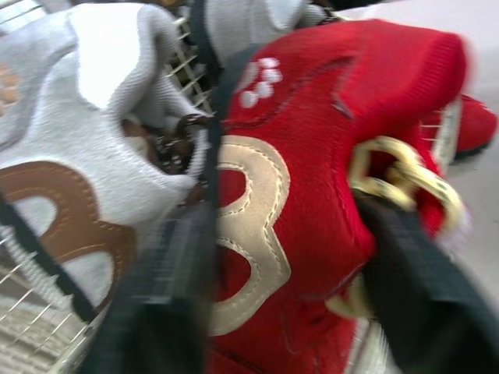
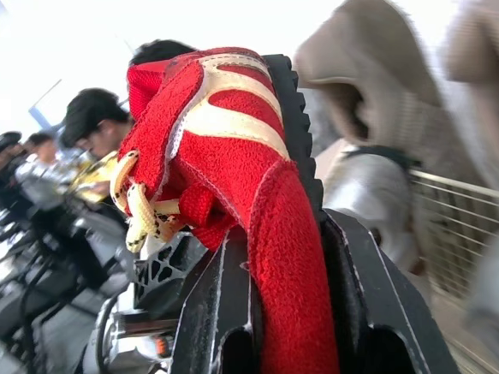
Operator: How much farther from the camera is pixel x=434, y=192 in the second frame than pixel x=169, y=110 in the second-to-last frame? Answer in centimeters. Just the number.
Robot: 11.2
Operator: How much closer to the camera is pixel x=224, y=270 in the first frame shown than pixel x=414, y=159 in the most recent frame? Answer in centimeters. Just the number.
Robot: 14.3
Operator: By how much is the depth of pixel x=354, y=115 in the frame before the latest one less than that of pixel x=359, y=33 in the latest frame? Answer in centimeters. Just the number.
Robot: 15.0
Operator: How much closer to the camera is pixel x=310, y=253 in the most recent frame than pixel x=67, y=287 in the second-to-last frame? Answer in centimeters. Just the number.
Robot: 3.8
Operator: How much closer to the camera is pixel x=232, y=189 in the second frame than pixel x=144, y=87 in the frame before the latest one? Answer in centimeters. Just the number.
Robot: 2.5
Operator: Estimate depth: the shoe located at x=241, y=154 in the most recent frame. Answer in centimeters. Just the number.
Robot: 7.7
